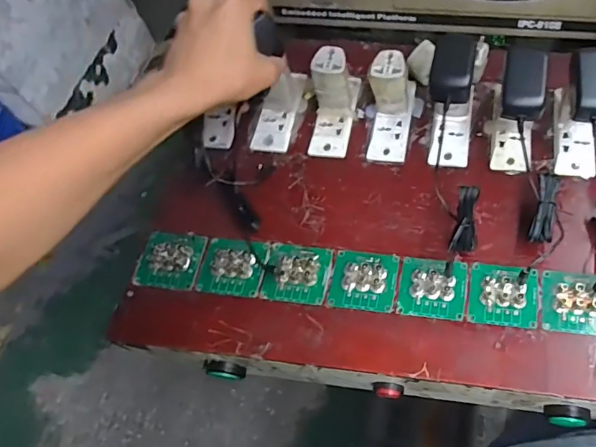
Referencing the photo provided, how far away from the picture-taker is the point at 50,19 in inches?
56.96

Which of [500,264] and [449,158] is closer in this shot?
[500,264]

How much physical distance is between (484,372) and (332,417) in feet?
2.396

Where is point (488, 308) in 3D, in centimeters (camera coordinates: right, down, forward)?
(18.7, 8.3, 43.6)

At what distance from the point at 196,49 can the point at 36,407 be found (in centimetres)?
115.8

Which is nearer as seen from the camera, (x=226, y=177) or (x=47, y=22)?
(x=226, y=177)

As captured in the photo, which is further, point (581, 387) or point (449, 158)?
point (449, 158)

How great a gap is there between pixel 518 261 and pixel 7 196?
1.351 ft

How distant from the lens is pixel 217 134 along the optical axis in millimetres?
615

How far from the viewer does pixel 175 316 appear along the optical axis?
51.7 cm

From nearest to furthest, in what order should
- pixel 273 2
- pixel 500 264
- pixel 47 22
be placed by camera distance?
pixel 500 264, pixel 273 2, pixel 47 22

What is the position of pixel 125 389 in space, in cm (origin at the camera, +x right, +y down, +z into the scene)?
(-40.1, 40.9, 126.3)

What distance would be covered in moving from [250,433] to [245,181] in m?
0.787

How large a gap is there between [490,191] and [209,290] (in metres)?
0.318

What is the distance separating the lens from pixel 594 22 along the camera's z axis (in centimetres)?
53.4

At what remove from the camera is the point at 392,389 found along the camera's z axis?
1.567 ft

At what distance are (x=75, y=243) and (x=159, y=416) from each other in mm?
531

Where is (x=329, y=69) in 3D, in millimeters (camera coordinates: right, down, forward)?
(41, -165, 536)

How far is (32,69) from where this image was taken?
1.430 meters

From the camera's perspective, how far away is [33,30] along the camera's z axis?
1.407 meters

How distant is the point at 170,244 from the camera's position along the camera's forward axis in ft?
1.830

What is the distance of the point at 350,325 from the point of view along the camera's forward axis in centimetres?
46.4

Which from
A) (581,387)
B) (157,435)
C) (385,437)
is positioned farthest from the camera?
(157,435)
